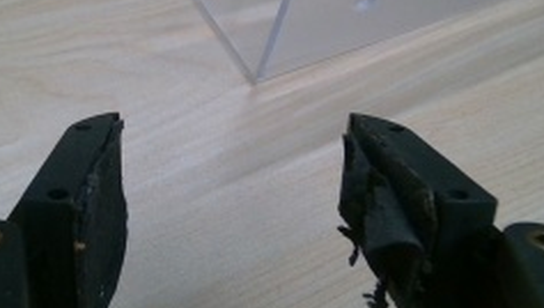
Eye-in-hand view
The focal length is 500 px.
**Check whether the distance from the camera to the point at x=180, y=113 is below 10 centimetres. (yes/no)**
No

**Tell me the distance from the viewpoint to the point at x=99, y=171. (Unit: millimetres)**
80 millimetres

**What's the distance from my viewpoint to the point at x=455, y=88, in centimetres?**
21.6 centimetres

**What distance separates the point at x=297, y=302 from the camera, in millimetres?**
152 millimetres

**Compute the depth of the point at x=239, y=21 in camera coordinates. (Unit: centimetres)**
20.5 centimetres

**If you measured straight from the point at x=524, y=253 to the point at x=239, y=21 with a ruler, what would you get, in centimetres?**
15.7 centimetres

